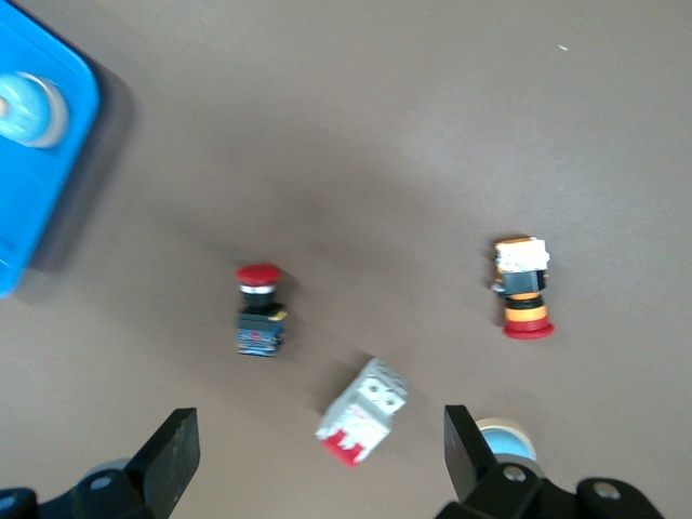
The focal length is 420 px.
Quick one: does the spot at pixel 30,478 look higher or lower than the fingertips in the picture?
Lower.

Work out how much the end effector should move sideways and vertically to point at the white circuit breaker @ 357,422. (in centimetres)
Right by 1.9 cm; down by 8.5 cm.

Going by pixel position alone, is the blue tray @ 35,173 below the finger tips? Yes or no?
No.

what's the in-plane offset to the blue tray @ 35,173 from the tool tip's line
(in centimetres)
Left by 29.9 cm; up by 11.7 cm.

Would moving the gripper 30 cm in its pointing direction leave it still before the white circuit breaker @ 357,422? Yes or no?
No.

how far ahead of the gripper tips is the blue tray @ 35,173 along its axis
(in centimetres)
26.7 cm.

